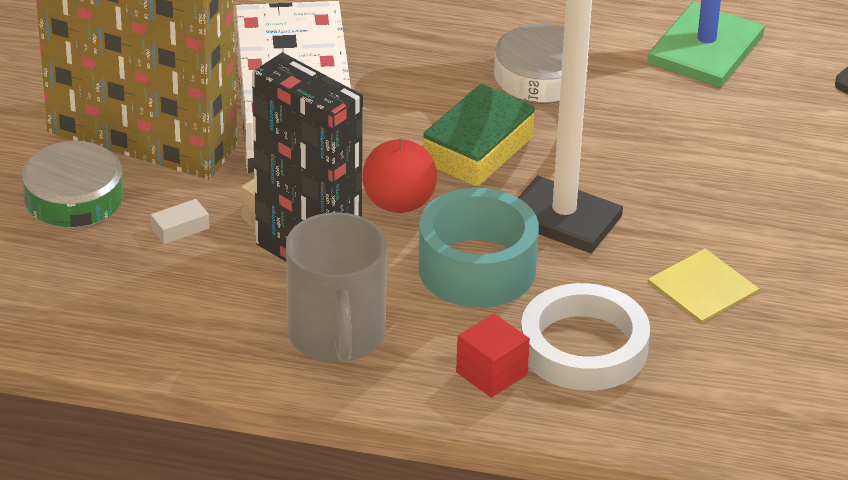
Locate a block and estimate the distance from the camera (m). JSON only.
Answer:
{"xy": [492, 355], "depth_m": 2.126}

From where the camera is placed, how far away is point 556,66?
243.5 cm

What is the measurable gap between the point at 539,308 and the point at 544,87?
30.6 cm

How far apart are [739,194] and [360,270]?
403 millimetres

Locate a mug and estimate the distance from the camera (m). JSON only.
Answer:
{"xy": [336, 286], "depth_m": 2.125}

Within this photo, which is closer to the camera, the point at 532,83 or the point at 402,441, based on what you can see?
the point at 402,441

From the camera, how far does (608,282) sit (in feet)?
7.415

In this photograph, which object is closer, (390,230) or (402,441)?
(402,441)

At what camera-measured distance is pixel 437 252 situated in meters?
2.212

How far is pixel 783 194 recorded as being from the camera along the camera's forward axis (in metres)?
2.356

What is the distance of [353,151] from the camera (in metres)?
2.176

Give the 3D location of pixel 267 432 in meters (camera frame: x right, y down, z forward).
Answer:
(-0.124, 0.153, 2.146)

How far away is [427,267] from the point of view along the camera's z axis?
7.334 feet

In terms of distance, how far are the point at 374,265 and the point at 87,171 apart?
312 mm

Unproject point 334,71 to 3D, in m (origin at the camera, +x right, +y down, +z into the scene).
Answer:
(-0.079, -0.149, 2.385)

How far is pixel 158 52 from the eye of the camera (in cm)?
228.7

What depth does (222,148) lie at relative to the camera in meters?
2.360

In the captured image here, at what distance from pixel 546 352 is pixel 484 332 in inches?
2.09
